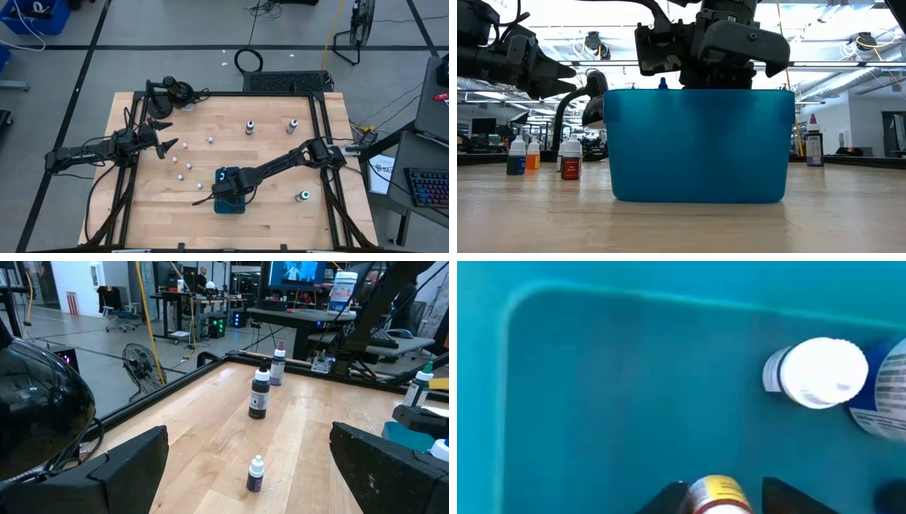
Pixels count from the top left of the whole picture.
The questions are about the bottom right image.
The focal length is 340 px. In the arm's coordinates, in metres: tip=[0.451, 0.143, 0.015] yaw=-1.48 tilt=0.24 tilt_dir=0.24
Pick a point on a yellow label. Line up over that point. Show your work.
Yellow label: pixel (725, 489)
Spot straight below the gripper: (725, 489)
Gap right in the image ≈ -0.002 m
Gap up in the image ≈ 0.004 m
Image right, in the arm's axes = (cos(yaw), sin(yaw)) = (cos(-1.48), sin(-1.48)) = (0.091, -0.996)
Image up, in the arm's axes = (-sin(yaw), cos(yaw)) = (0.996, 0.091)
Move = gap right × image right + gap up × image up = -0.002 × (0.091, -0.996) + 0.004 × (0.996, 0.091) = (0.004, 0.002) m
Goal = tip + move = (0.451, 0.143) + (0.004, 0.002) = (0.455, 0.145) m
Distance to move = √(0.004² + 0.002²) = 0.004 m
Lined up before moving (within 0.02 m)? 0.004 < 0.02, so yes
